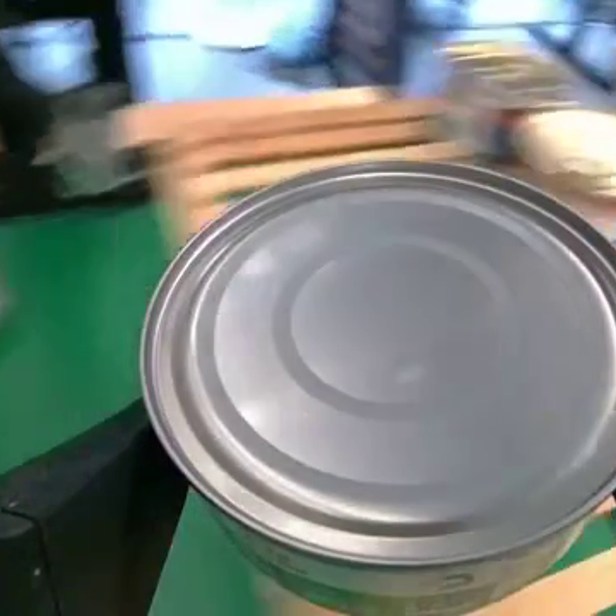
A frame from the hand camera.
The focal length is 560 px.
How far would my fingertips travel in a straight line to get to the silver tin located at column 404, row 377?
1: 4.3 cm
2: 1.6 cm
3: 2.6 cm

3

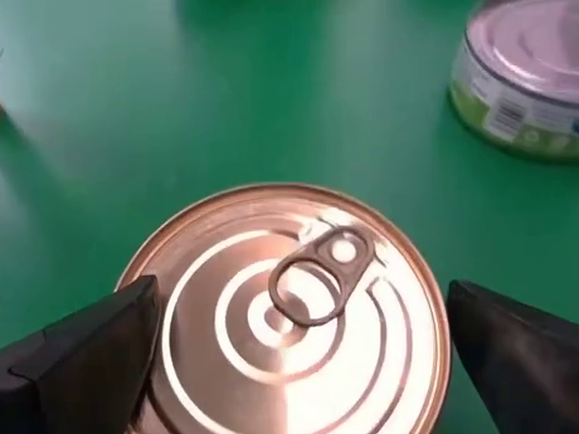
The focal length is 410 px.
How far would my fingertips travel in a straight line to get to the gold tin located at column 287, row 316?

1.4 cm

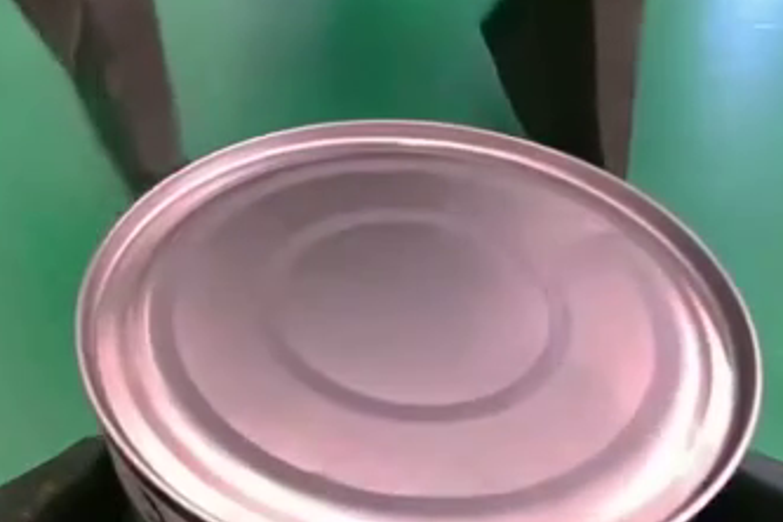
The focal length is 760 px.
How far would my fingertips travel in a straight line to get to the tin located at column 417, row 358?

2.0 cm

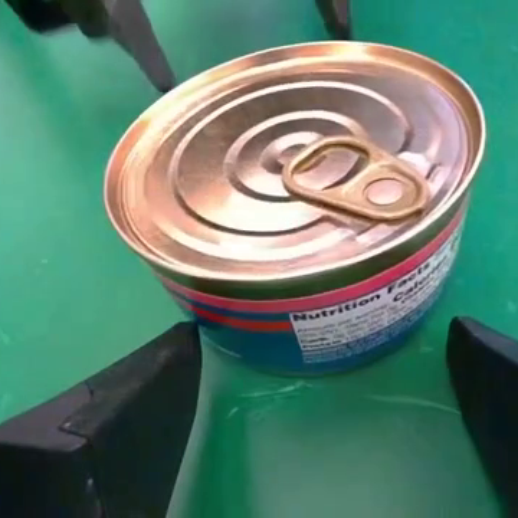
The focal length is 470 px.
How far would my fingertips travel in a straight line to get to the pull-tab located at column 361, row 176?
1: 1.9 cm
2: 0.9 cm
3: 4.0 cm

3

